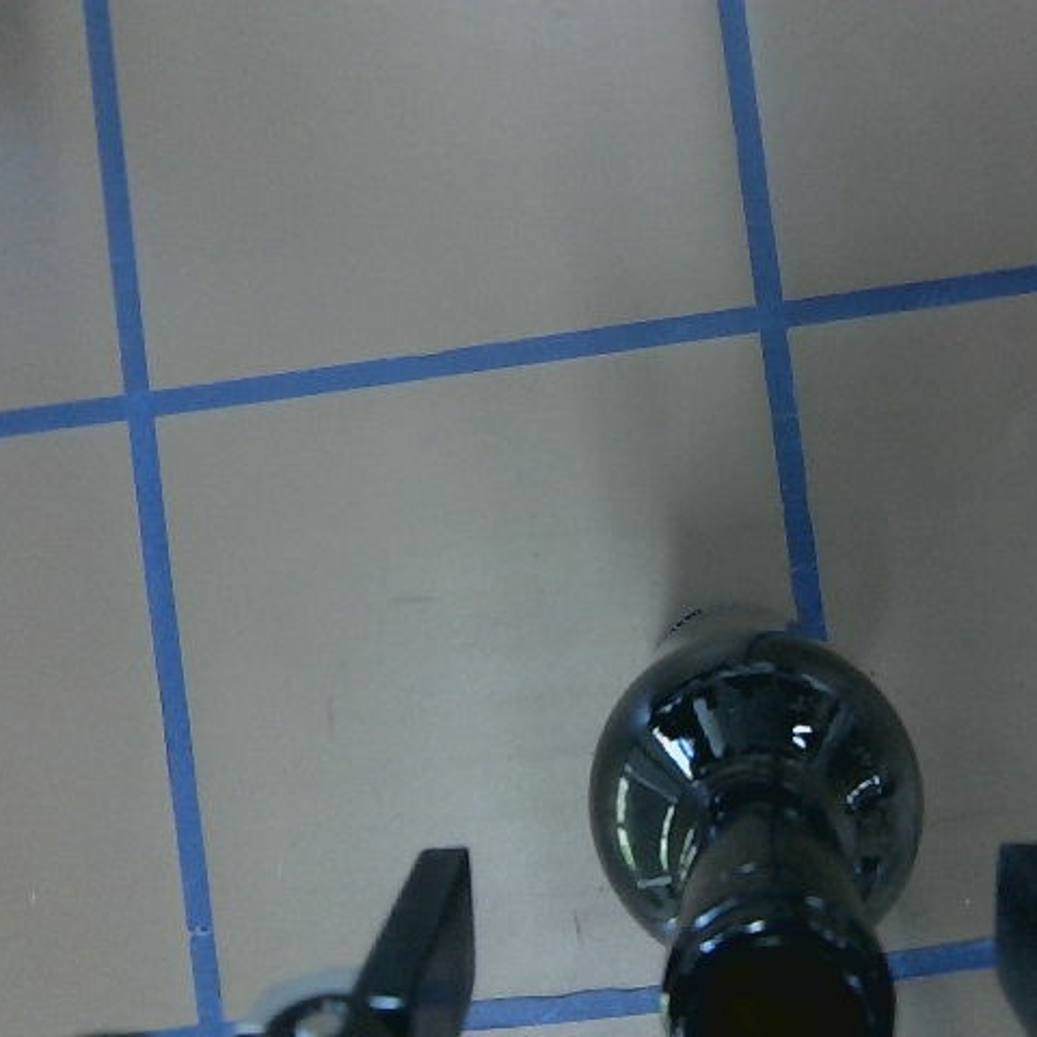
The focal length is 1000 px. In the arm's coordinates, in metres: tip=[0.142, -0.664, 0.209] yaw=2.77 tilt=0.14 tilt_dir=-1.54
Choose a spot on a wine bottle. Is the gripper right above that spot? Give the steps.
Wine bottle: pixel (755, 757)
Where the gripper would land: (729, 880)
Offset right in the image: about 0.005 m
Offset up in the image: about 0.014 m
Image right, in the arm's axes = (cos(yaw), sin(yaw)) = (cos(2.77), sin(2.77)) = (-0.932, 0.363)
Image up, in the arm's axes = (-sin(yaw), cos(yaw)) = (-0.363, -0.932)
Move = offset right * image right + offset up * image up = 0.005 * (-0.932, 0.363) + 0.014 * (-0.363, -0.932) = (-0.010, -0.011) m
Goal = tip + move = (0.142, -0.664) + (-0.010, -0.011) = (0.132, -0.675) m
Length of the move = sqrt((-0.010)^2 + (-0.011)^2) = 0.015 m
Lined up (within 0.02 m)? 0.015 < 0.02, so yes
